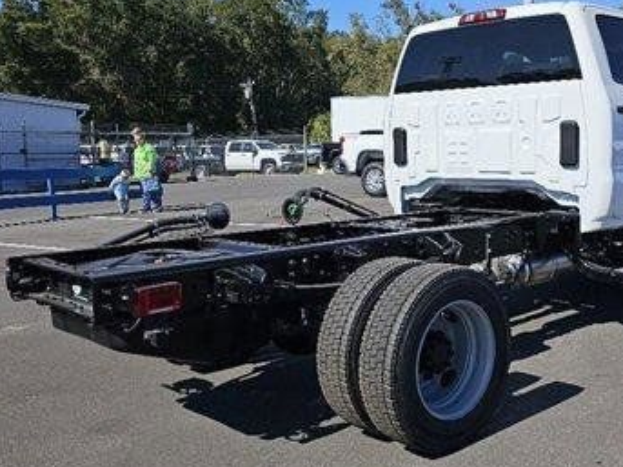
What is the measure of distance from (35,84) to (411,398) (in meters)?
55.2

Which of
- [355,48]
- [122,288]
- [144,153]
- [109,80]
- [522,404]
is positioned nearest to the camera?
[122,288]

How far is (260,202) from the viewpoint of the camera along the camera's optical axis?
19137 millimetres

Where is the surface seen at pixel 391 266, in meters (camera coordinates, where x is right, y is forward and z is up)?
(0.41, 4.22, -0.17)

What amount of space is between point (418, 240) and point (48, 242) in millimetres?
8473

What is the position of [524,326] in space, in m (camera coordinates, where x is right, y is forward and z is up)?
(1.66, 6.33, -0.73)

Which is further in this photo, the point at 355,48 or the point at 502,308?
the point at 355,48

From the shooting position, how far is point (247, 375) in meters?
5.38

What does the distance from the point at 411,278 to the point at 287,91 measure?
61.1 m

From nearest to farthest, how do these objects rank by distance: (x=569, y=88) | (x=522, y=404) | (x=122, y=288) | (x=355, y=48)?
(x=122, y=288), (x=522, y=404), (x=569, y=88), (x=355, y=48)

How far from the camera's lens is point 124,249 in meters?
4.85

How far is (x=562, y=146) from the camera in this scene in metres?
5.62

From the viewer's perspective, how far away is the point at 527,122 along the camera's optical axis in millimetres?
5827

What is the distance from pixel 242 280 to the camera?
13.6 ft

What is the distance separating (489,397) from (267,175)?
3262cm

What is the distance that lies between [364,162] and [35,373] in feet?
57.2

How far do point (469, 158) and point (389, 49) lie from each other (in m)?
55.6

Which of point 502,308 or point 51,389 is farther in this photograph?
point 51,389

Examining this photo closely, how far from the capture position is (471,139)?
20.6 ft

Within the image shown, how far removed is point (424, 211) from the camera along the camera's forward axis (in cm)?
644

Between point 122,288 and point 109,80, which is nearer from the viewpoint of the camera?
point 122,288

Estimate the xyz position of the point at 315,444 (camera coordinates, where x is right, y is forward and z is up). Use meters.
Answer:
(0.03, 4.20, -1.05)

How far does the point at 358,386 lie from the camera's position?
3903mm
